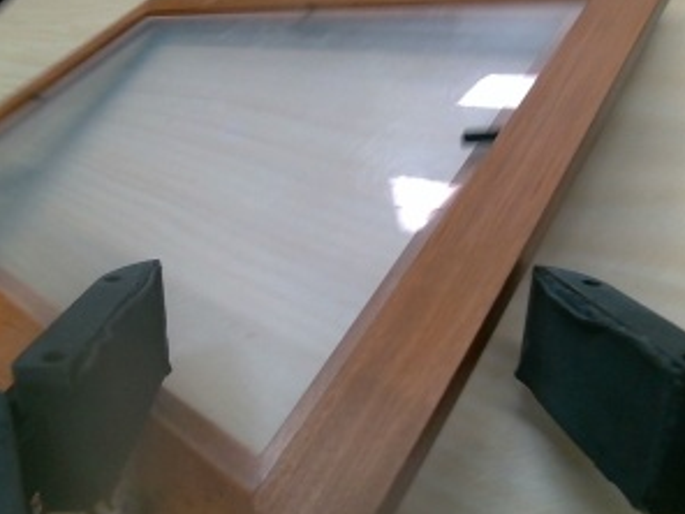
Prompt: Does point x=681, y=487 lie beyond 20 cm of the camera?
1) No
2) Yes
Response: 1

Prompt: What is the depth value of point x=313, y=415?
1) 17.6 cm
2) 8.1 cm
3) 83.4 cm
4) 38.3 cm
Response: 2

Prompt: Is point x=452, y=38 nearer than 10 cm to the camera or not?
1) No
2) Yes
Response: 1

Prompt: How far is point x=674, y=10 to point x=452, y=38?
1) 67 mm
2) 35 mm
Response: 1

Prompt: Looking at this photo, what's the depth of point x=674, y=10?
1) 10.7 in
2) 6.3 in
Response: 2

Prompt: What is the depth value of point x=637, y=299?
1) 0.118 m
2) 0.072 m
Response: 1

